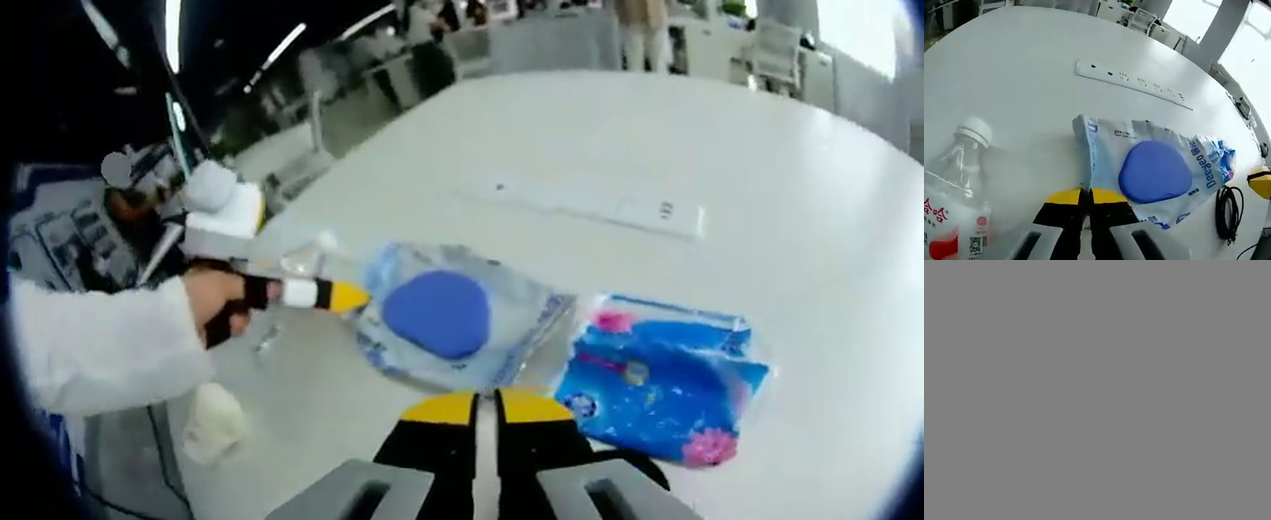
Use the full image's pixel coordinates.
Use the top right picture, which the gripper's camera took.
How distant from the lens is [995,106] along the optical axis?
14.0 cm

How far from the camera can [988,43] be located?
20.8 centimetres

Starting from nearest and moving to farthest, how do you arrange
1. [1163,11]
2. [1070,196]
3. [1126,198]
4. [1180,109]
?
[1070,196] < [1126,198] < [1180,109] < [1163,11]

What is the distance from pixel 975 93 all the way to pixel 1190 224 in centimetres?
33.4

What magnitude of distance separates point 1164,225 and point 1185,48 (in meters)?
1.319

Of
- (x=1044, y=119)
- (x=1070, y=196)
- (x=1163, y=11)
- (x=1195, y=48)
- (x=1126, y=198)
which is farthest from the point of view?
(x=1163, y=11)

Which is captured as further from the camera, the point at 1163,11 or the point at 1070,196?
the point at 1163,11

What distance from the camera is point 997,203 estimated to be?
90mm

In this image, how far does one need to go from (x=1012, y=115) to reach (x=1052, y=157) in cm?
6.7

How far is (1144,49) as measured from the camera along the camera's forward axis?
0.451 metres

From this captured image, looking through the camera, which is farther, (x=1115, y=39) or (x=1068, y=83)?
(x=1115, y=39)

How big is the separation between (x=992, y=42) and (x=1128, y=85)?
309 mm

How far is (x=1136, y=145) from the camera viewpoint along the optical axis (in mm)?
161

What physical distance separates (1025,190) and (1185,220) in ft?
0.623

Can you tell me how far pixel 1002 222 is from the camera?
0.272ft

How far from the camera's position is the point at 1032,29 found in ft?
0.965

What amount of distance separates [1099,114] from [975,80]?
0.189 m

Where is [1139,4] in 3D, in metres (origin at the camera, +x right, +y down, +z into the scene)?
(1.692, -4.588, 3.726)

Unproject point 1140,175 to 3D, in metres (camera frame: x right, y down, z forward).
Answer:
(0.045, 0.046, 0.139)

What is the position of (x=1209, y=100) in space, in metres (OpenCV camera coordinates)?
(0.435, -0.107, 0.432)

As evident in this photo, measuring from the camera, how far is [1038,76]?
0.631ft

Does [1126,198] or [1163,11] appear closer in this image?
[1126,198]

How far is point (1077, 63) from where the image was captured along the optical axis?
243 millimetres
